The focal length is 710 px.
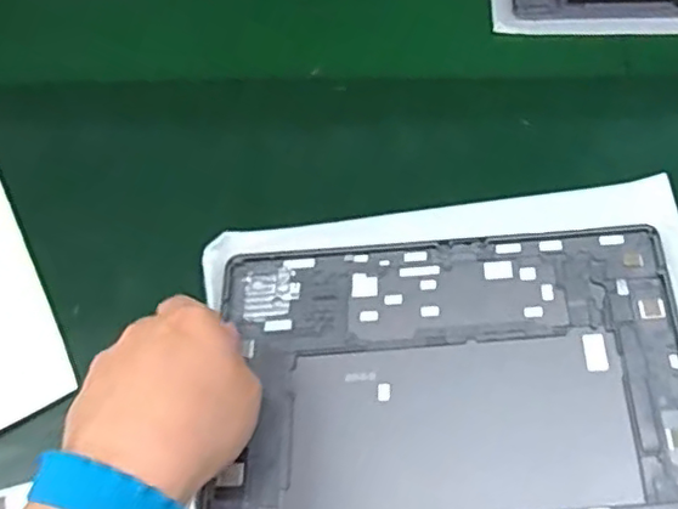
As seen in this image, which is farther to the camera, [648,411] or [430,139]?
[430,139]

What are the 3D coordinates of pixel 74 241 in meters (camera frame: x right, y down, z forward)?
(-0.157, -0.009, 0.475)

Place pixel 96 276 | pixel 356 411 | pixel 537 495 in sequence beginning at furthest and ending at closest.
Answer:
pixel 96 276, pixel 356 411, pixel 537 495

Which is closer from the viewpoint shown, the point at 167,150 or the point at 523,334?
the point at 523,334

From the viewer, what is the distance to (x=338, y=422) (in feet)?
1.271

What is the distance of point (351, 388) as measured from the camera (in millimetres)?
394

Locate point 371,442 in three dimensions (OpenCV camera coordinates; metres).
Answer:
(0.019, 0.098, 0.381)

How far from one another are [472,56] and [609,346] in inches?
9.53

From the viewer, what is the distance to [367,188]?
18.63 inches

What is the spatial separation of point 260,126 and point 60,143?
12.7 centimetres

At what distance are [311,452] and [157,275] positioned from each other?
0.499 ft

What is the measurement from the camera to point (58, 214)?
48.2 centimetres

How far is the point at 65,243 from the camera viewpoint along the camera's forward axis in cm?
47.5

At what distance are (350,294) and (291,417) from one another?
0.247ft

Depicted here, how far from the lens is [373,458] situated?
37.7 centimetres

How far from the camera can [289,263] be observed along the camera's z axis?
1.425ft

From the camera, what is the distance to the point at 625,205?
0.410m

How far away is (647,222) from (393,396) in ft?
0.592

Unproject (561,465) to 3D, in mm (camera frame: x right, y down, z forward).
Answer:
(114, 108, 354)

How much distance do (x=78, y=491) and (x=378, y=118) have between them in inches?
11.76

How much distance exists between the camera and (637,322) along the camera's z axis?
37.8cm

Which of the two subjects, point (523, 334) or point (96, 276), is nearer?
point (523, 334)

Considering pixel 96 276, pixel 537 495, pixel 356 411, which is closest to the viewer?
pixel 537 495
